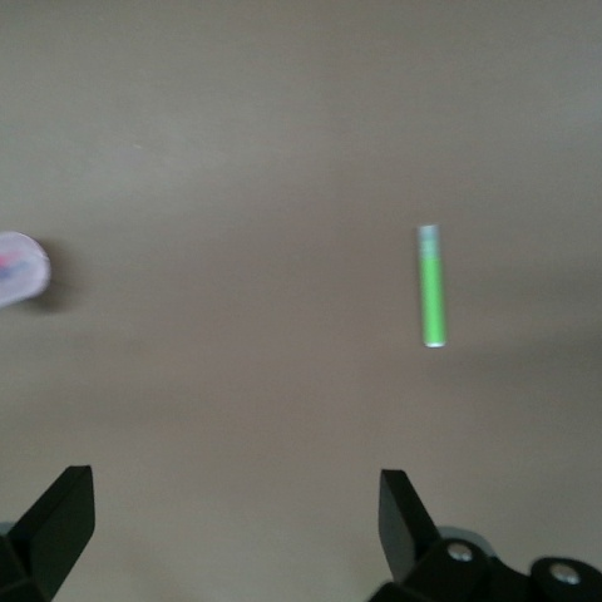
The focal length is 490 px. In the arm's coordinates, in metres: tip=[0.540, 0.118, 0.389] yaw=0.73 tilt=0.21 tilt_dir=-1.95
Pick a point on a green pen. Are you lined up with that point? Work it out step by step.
Green pen: at (434, 320)
Going straight down, the gripper lands at: (327, 283)
Gap right in the image ~ 0.118 m
Gap up in the image ~ -0.038 m
Image right, in the arm's axes = (cos(yaw), sin(yaw)) = (cos(0.73), sin(0.73)) = (0.745, 0.667)
Image up, in the arm's axes = (-sin(yaw), cos(yaw)) = (-0.667, 0.745)
Move = gap right * image right + gap up * image up = 0.118 * (0.745, 0.667) + (-0.038) * (-0.667, 0.745) = (0.113, 0.050) m
Target = tip + move = (0.540, 0.118) + (0.113, 0.050) = (0.653, 0.168) m
Distance to move = sqrt(0.113**2 + 0.050**2) = 0.124 m
Lined up (within 0.02 m)? 0.124 >= 0.02, so no
